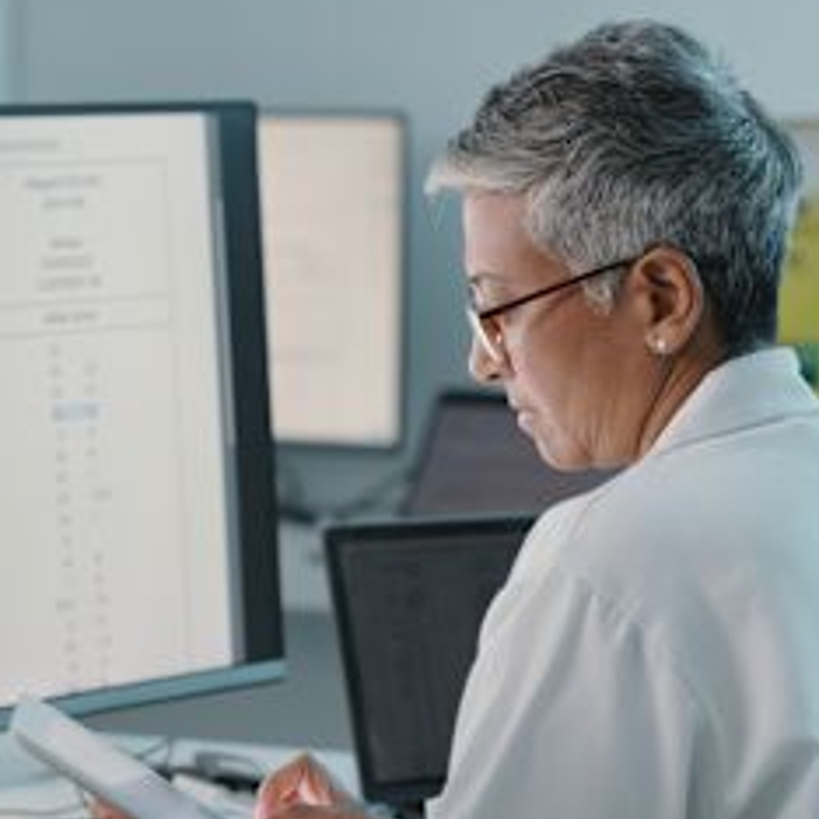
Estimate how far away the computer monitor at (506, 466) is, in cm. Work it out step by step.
Opposite edges: (406, 484), (605, 478)
Actual size ≈ 22.1 cm
Size in the image = √((605 − 406)² + (484 − 478)²) = 199 px
Focal length ≈ 3070 px
Distance = focal length × actual size / size in the image = 3070 × 22.1 / 199 = 340.9 cm
